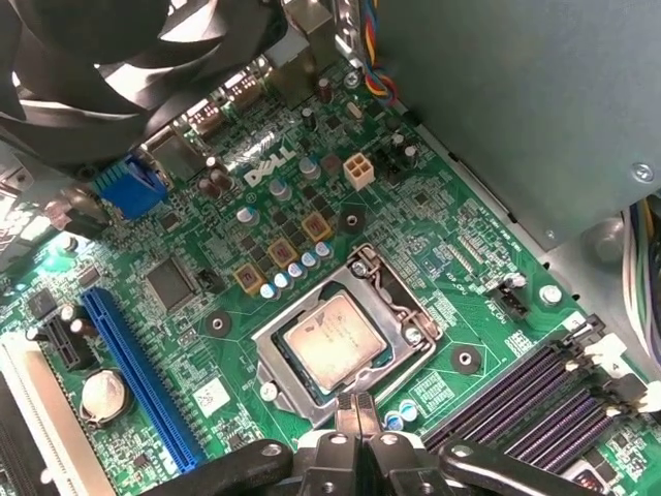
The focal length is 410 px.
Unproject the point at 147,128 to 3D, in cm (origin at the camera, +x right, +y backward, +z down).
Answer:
(-6.5, -14.4, -4.4)

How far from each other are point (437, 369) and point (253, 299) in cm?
8.3

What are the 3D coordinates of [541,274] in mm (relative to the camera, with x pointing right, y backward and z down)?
(88, -168, 9)

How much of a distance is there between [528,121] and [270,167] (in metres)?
0.111

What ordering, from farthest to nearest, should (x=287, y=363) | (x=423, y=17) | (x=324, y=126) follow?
1. (x=324, y=126)
2. (x=287, y=363)
3. (x=423, y=17)

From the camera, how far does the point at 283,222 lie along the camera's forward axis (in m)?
0.185

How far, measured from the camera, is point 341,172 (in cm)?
18.8

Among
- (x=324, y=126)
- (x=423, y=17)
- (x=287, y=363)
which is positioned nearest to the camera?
(x=423, y=17)

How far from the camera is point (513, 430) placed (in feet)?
0.503

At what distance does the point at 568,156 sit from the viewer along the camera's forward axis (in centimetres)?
12.6

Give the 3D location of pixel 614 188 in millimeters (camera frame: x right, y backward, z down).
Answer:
(83, -118, -19)

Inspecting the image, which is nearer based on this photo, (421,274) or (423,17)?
(423,17)

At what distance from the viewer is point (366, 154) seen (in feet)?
0.617

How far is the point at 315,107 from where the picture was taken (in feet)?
0.645

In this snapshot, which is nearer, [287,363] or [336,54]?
[287,363]

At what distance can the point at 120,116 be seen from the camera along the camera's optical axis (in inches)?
5.47

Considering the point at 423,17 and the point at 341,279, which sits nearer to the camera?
the point at 423,17

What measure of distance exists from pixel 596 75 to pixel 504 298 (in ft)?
0.283

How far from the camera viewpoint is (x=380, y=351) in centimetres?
16.4

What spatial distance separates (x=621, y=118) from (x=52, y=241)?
233mm

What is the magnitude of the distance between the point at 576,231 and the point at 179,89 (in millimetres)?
153

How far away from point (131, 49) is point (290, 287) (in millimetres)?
103

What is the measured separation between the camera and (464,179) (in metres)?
0.183
